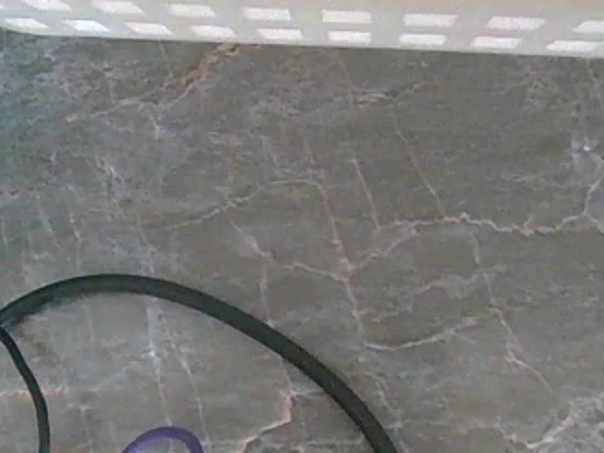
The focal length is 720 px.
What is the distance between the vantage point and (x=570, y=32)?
0.342ft

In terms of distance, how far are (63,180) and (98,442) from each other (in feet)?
0.160

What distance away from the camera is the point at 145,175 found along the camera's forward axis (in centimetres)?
13.1

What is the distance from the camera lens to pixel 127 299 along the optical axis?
0.126m

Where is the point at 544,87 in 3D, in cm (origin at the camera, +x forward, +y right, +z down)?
(12.8, 4.0, -2.3)

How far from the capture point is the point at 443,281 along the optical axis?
12.3cm

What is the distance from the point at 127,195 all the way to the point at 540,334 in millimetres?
75

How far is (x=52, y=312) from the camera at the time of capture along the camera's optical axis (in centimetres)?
12.7

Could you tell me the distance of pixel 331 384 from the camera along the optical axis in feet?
0.390

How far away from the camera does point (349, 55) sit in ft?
0.433

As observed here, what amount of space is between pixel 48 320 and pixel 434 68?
0.082 metres

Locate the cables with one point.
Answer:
(116, 283)

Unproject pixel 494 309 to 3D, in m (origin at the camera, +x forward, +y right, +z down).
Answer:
(0.122, 0.032, 0.014)

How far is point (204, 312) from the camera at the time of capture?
12.3 centimetres

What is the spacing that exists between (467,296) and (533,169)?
24 mm
